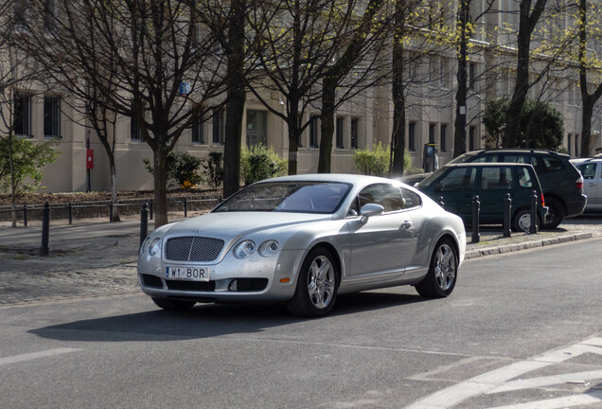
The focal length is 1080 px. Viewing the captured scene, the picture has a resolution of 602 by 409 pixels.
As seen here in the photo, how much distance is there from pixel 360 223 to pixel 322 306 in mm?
1096

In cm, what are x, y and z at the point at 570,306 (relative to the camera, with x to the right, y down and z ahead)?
(280, 106, 1121)

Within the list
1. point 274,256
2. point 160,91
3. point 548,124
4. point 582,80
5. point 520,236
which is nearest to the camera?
point 274,256

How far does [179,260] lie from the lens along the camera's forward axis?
10.3 m

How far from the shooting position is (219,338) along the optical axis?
9070 mm

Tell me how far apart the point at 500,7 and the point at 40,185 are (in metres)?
38.4

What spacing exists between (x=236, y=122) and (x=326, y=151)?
2.95m

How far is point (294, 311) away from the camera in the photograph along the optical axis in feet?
33.9

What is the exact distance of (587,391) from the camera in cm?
671

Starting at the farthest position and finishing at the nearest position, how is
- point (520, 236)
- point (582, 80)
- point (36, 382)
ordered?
1. point (582, 80)
2. point (520, 236)
3. point (36, 382)

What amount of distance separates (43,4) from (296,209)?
27.7ft

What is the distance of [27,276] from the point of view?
1470 cm

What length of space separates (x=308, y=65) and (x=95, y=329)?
1253cm

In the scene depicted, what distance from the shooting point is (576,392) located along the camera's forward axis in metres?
6.68

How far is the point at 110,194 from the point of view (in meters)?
34.1

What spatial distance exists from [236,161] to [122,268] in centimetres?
807

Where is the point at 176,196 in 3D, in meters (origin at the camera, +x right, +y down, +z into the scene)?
(-3.85, -0.25, 33.31)

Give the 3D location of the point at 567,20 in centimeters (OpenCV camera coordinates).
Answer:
(1756, -1214, 7100)

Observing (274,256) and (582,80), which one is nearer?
(274,256)

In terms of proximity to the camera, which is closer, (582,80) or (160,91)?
(160,91)

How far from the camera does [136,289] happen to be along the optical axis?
13609mm

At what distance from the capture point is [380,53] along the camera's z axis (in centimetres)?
2381

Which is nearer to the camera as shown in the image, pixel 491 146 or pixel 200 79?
pixel 200 79
